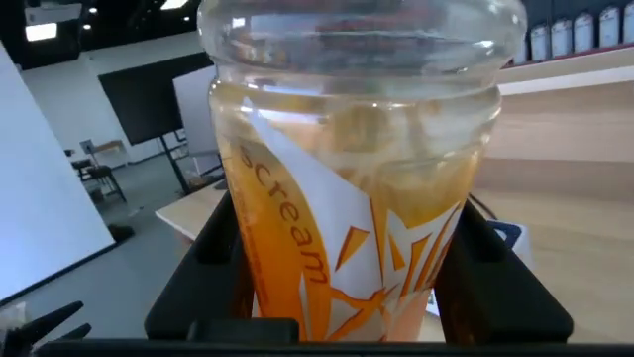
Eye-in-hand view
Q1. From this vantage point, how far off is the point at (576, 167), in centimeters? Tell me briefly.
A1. Around 54 centimetres.

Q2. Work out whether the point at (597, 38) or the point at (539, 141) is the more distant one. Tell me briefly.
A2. The point at (597, 38) lies farther out.

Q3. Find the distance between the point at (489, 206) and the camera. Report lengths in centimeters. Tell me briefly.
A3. It's roughly 53 centimetres from the lens.

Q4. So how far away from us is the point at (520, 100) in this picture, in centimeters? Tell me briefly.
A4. Roughly 60 centimetres from the viewpoint.

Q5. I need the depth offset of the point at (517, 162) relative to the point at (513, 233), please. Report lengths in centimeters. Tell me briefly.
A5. Roughly 29 centimetres farther from the camera.

